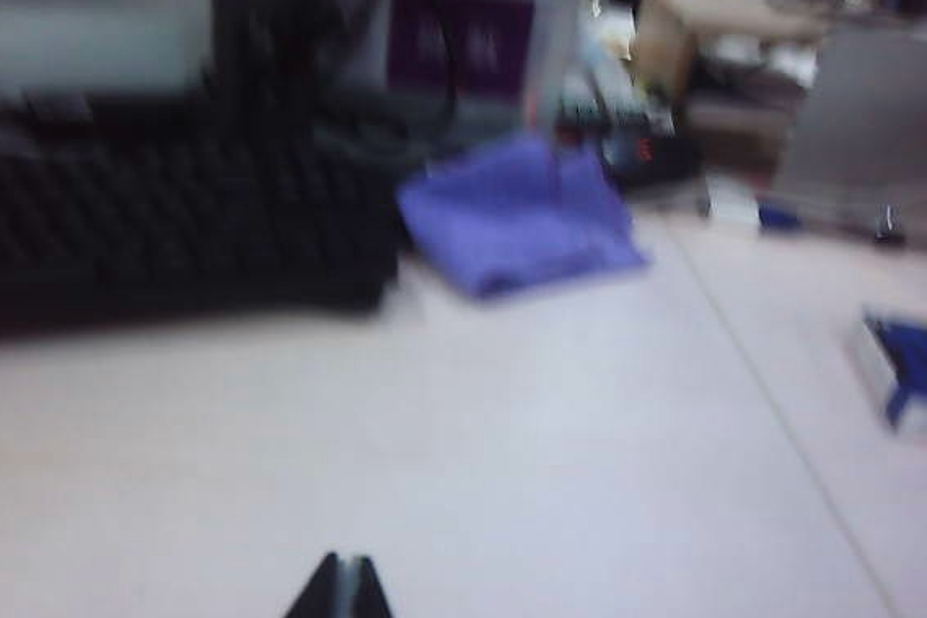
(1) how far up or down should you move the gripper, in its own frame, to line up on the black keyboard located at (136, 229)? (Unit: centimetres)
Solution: Down by 10.7 centimetres
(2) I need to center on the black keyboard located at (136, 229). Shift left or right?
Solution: Left
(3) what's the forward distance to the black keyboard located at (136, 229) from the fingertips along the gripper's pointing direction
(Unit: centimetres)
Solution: 32.0 centimetres
